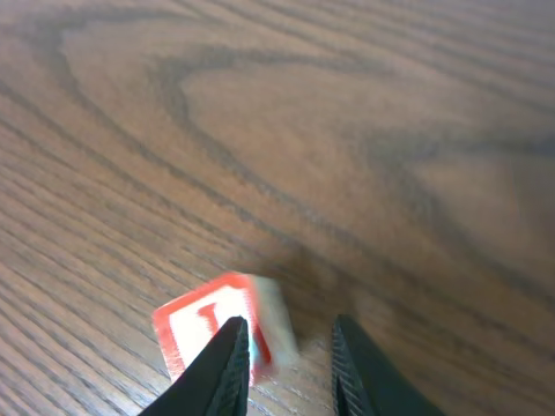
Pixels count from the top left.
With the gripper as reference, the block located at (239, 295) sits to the left.
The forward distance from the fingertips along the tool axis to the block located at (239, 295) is 3 cm.
